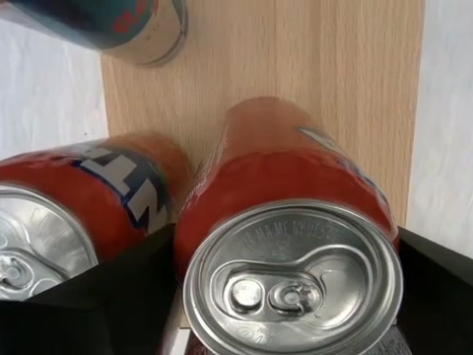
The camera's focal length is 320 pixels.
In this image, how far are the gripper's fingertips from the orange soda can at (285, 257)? ~1.4 in
